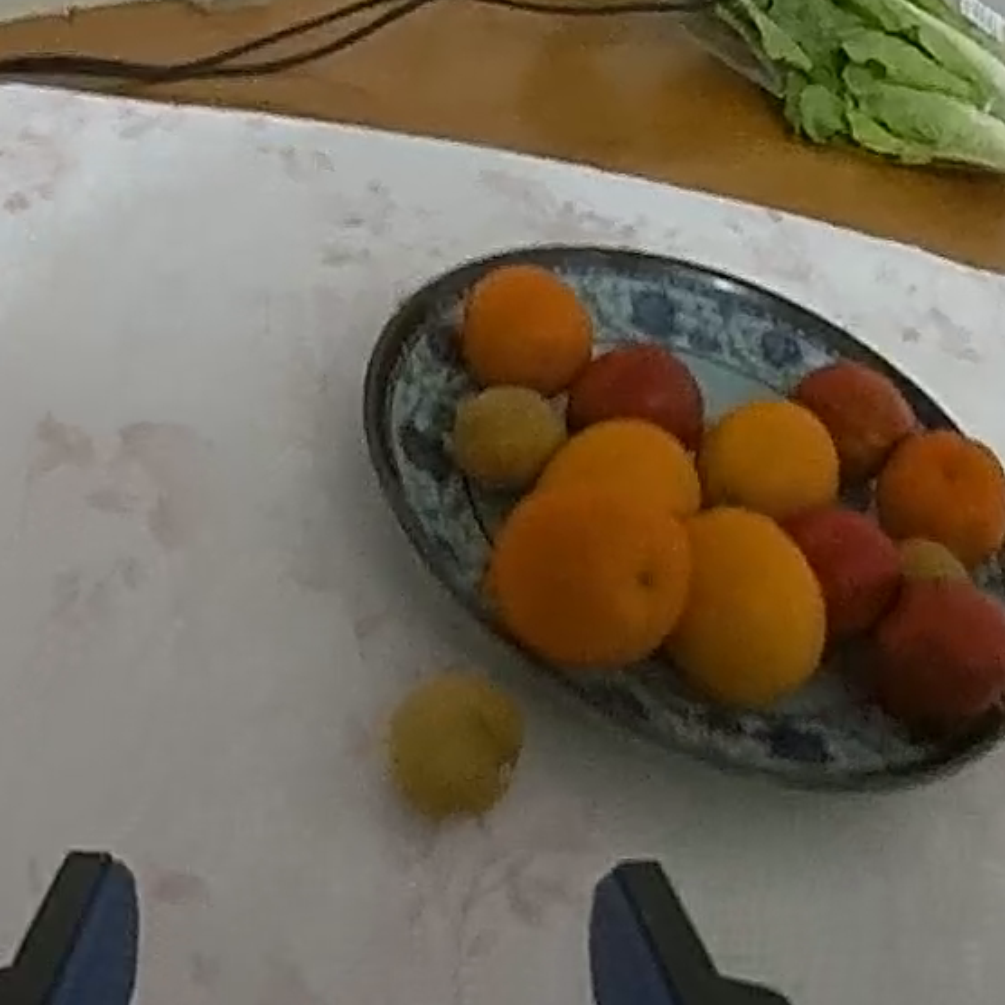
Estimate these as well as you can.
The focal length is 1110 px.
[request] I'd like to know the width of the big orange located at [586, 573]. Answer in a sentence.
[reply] The estimated width of the big orange located at [586, 573] is 3.5 centimeters.
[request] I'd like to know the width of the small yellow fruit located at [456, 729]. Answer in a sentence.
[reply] The estimated width of the small yellow fruit located at [456, 729] is 2.3 centimeters.
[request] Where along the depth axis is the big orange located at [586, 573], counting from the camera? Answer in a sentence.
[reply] The big orange located at [586, 573] is at a depth of 18.7 centimeters.
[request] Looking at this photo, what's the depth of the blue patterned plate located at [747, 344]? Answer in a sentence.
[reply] Seen from the camera, the blue patterned plate located at [747, 344] lies at a depth of 30.2 centimeters.
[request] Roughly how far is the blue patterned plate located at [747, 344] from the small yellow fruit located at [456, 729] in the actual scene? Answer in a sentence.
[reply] The vector from the blue patterned plate located at [747, 344] to the small yellow fruit located at [456, 729] has a length of 17.8 centimeters.
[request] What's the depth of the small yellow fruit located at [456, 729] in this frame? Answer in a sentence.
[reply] The depth of the small yellow fruit located at [456, 729] is 18.6 centimeters.
